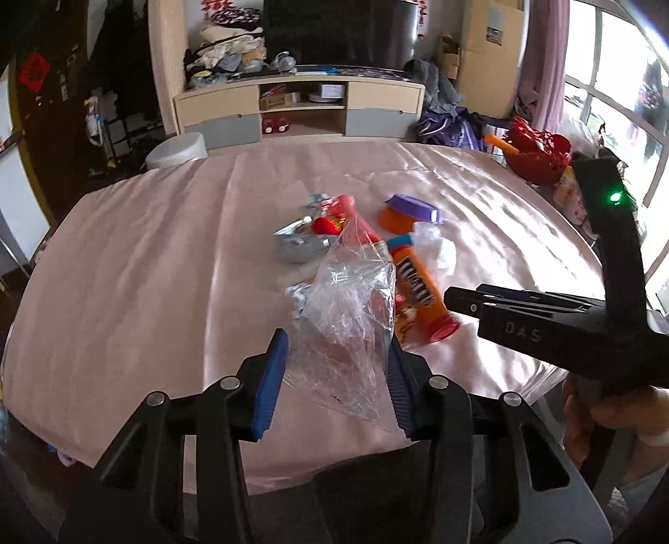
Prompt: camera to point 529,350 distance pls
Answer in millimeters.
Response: About 88 millimeters.

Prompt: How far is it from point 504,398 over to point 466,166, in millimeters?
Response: About 531 millimeters.

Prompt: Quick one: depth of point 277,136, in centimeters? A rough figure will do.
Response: About 137 centimeters.

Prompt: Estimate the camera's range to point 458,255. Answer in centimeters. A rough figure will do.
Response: About 28 centimeters.

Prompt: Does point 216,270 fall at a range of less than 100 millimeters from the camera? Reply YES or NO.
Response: NO.

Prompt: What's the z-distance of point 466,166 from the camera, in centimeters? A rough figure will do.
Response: About 47 centimeters.

